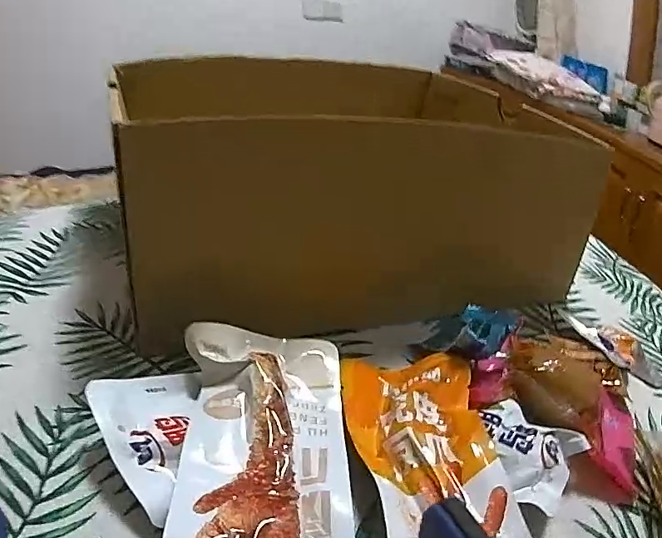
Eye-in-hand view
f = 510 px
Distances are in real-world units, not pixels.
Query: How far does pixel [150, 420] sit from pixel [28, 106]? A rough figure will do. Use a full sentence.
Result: Pixel [28, 106] and pixel [150, 420] are 1952 millimetres apart.
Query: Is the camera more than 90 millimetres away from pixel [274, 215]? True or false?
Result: True.
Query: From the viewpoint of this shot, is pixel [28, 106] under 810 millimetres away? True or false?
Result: False.
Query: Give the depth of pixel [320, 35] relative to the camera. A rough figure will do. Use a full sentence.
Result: From the look of it, pixel [320, 35] is 2008 millimetres from the camera.
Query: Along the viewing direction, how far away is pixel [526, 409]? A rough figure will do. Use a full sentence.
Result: From the viewpoint of this photo, pixel [526, 409] is 237 millimetres away.
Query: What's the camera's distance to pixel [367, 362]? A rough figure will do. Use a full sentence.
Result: The range from the camera to pixel [367, 362] is 265 millimetres.
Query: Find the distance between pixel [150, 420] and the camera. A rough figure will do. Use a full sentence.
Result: The camera is separated from pixel [150, 420] by 188 millimetres.
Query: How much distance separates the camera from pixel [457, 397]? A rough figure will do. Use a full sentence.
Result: From the look of it, pixel [457, 397] is 232 millimetres from the camera.
